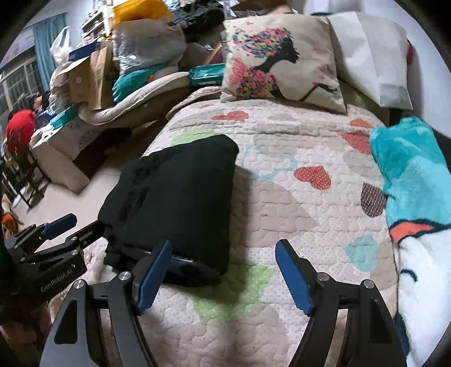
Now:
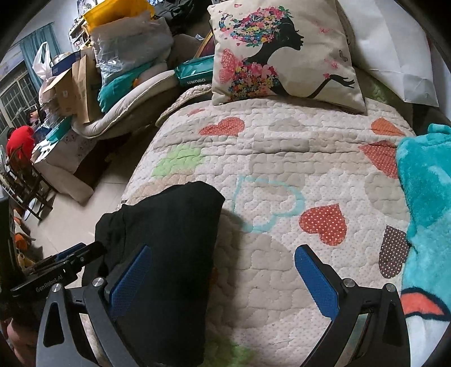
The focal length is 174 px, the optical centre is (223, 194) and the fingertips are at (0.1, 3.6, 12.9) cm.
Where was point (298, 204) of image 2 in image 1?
[292, 164]
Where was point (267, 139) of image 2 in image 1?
[267, 124]
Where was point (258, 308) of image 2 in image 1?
[269, 231]
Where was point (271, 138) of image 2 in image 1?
[270, 124]
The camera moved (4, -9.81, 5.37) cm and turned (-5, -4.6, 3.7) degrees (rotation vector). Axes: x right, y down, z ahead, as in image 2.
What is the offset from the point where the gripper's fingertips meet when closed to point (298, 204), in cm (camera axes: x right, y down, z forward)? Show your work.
Same point in image 1: (292, 164)
Lens distortion: too large to triangulate
Depth ≈ 21.4 cm
Right of the camera ≈ 10.0 cm
Down from the camera ≈ 1.4 cm
From the fingertips = (right, down, depth) - fingertips = (10.0, 1.4, 21.4) - (0.1, 3.6, 12.9) = (9.9, -2.2, 8.5) cm
Between the fingers? no
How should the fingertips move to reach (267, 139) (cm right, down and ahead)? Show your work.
Same point in image 1: (267, 124)
Lens distortion: too large to triangulate
Depth ≈ 27.7 cm
Right of the camera ≈ 7.4 cm
Down from the camera ≈ -9.2 cm
From the fingertips = (right, down, depth) - fingertips = (7.4, -9.2, 27.7) - (0.1, 3.6, 12.9) = (7.3, -12.8, 14.8) cm
Between the fingers? no
